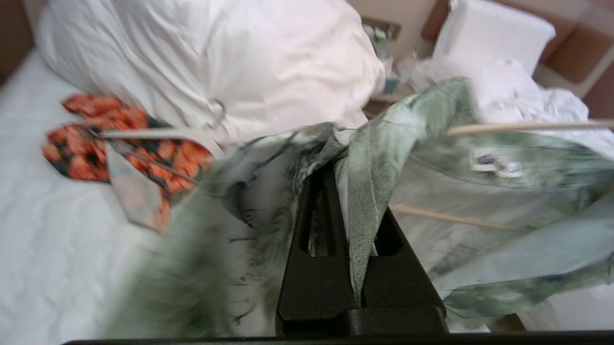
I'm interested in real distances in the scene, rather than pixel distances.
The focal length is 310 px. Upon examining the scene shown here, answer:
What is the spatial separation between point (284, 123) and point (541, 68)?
87.56 inches

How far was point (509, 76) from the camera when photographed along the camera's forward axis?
5.280 feet

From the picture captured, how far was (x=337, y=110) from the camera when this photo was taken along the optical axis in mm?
1012

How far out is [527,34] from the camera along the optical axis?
182.1 cm

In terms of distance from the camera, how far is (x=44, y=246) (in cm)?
61.1

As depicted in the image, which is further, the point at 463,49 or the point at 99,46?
the point at 463,49

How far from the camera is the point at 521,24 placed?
5.824 ft

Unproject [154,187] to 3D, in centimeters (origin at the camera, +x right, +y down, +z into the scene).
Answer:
(-36.3, 2.2, 73.8)

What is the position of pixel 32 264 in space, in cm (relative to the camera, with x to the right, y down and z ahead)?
(-51.9, 16.3, 58.3)

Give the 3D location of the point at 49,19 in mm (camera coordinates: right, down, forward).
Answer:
(-755, -468, 902)

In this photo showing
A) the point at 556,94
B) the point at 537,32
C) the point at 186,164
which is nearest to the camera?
the point at 186,164

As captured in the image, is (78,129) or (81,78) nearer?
(78,129)

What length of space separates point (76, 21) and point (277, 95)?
2.002 feet

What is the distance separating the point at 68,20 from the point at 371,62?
95.8 centimetres

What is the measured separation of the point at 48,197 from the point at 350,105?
0.863 meters

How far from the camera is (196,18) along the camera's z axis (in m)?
0.787

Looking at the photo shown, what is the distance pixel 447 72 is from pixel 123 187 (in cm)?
153.2

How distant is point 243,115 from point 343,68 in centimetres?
37.3

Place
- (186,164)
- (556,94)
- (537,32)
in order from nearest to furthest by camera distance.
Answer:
1. (186,164)
2. (556,94)
3. (537,32)

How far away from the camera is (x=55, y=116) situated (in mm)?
839

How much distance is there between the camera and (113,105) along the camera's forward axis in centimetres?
85.8

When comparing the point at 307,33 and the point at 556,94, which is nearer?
the point at 307,33

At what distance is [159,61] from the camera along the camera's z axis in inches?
32.50
